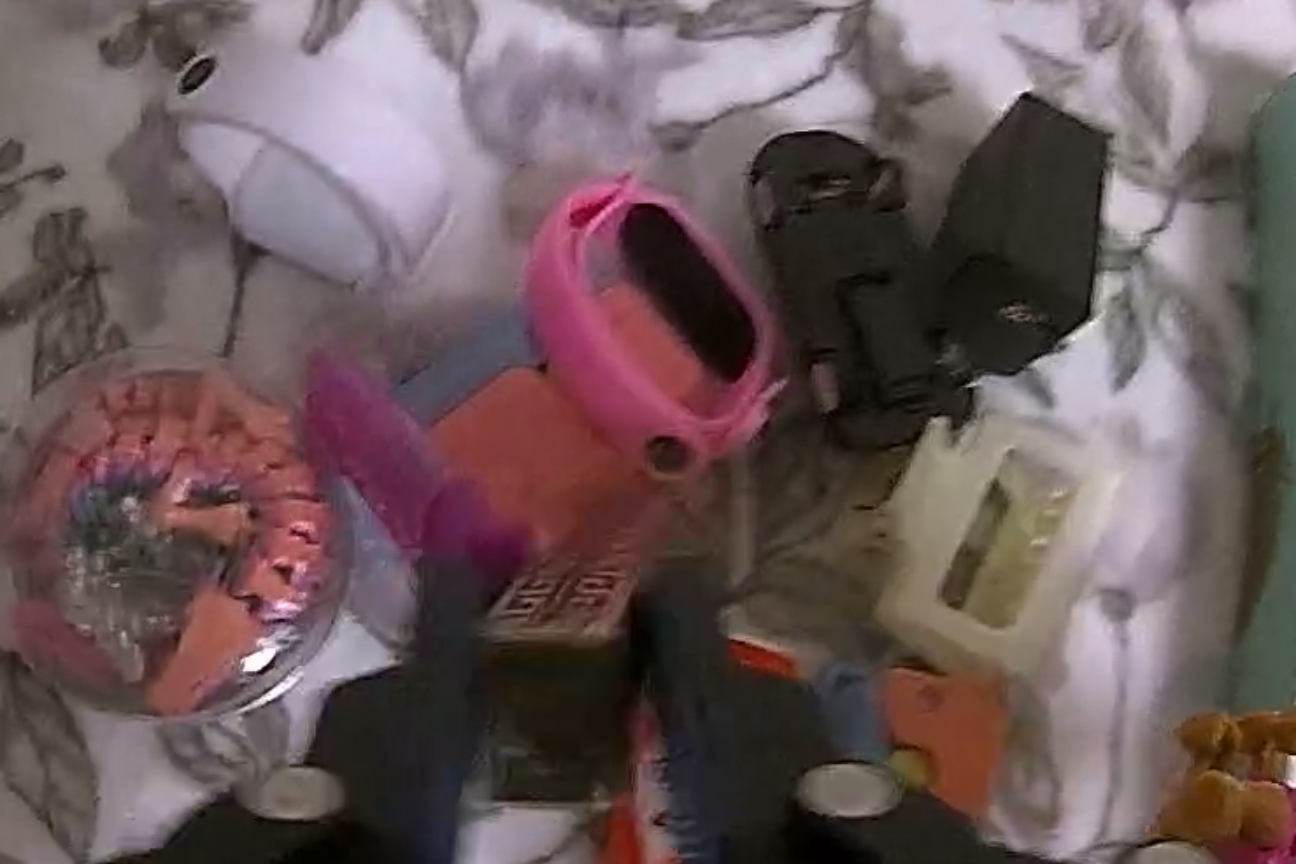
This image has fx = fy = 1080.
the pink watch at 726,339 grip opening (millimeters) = 57
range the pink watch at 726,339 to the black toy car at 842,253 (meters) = 0.030
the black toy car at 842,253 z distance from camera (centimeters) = 21.9
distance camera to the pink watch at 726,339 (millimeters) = 221
